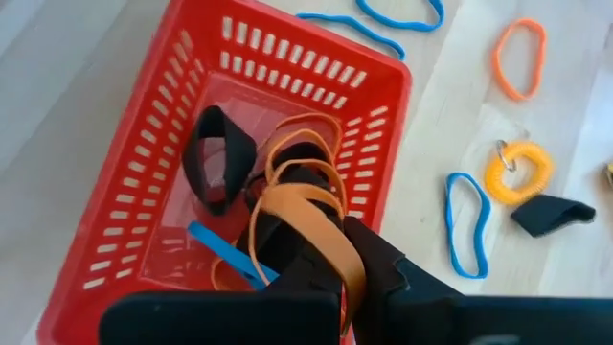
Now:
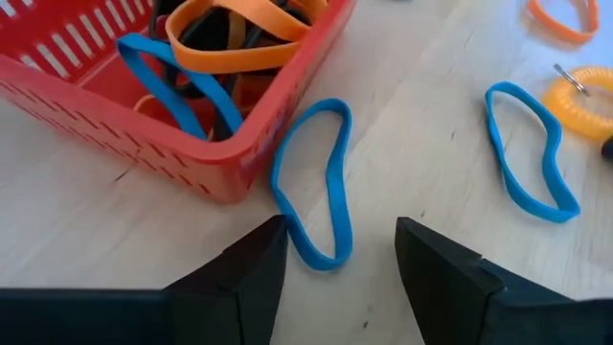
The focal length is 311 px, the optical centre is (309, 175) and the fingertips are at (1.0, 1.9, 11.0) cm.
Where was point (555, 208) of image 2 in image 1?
[475, 275]
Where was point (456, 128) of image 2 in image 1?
[426, 213]
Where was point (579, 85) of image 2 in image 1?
[507, 164]
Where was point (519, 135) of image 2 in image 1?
[464, 211]
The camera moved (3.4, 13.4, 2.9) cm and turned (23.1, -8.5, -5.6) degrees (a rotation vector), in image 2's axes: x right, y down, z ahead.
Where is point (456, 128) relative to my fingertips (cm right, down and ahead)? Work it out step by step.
In image 1: (426, 213)
Lens distortion: small
Without the rotation = (426, 213) rotated by (-23.1, 8.5, 5.6) degrees = (495, 382)
Shift in y = 382 − 128 = 254 px
Pixels from centre = 382 − 175 = 207 px
Depth = (focal length × move down − pixels from centre × move ahead) / shift = (311 × 13.4 − 207 × 2.9) / 254 = (4167.4 − 600.3) / 254 = 3567.1 / 254 = 14.0 cm
Right of the camera = (x − centre x) × depth / focal length = (456 − 309) × 14.0 / 311 = 6.6 cm
Down from the camera = (y − centre y) × depth / focal length = (128 − 175) × 14.0 / 311 = -2.1 cm
Offset = (right, down, depth) − fingertips = (6.6, -2.1, 14.0) − (1.0, 1.9, 11.0) = (5.6, -4.0, 3.0) cm
Would closing now pinch that exact spot? no
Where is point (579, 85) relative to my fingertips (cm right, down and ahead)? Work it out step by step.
In image 1: (507, 164)
Lens distortion: small
Without the rotation = (507, 164) rotated by (-23.1, 8.5, 5.6) degrees = (596, 329)
Shift in y = 329 − 85 = 244 px
Pixels from centre = 329 − 175 = 154 px
Depth = (focal length × move down − pixels from centre × move ahead) / shift = (311 × 13.4 − 154 × 2.9) / 244 = (4167.4 − 446.6) / 244 = 3720.8 / 244 = 15.2 cm
Right of the camera ≈ 13.4 cm
Down from the camera ≈ -4.5 cm
Offset = (right, down, depth) − fingertips = (13.4, -4.5, 15.2) − (1.0, 1.9, 11.0) = (12.4, -6.4, 4.2) cm
Would closing now pinch that exact spot? no
